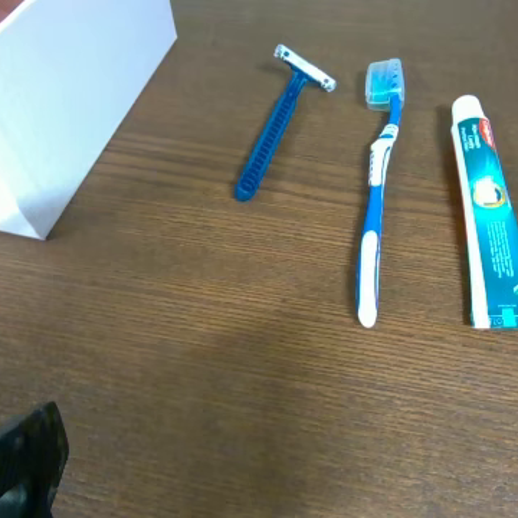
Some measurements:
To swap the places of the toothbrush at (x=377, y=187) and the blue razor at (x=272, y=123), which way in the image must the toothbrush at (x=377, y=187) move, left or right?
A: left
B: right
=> A
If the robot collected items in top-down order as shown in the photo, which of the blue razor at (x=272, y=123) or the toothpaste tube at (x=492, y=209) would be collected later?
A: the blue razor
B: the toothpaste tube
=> B
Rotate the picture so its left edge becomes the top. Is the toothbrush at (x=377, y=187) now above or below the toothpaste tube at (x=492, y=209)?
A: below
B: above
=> B
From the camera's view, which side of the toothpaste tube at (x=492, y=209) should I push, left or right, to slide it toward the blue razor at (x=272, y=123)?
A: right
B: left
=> A
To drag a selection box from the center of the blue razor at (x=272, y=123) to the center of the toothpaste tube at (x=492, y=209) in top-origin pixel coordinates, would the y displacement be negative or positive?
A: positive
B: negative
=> A
